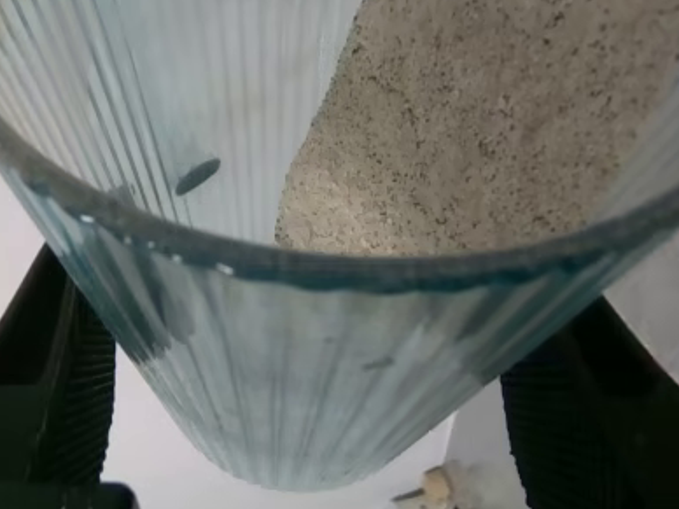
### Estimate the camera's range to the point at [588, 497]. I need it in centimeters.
The camera is 8.4 cm from the point at [588, 497].

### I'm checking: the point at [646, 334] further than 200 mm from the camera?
Yes

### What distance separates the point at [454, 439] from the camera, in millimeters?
It's about 982 mm away.

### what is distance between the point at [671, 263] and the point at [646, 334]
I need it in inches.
Best guess: 2.3 in.

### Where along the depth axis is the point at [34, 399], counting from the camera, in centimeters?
Close to 7.0 cm.

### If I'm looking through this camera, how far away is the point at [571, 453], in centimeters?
It's about 8.8 cm away.

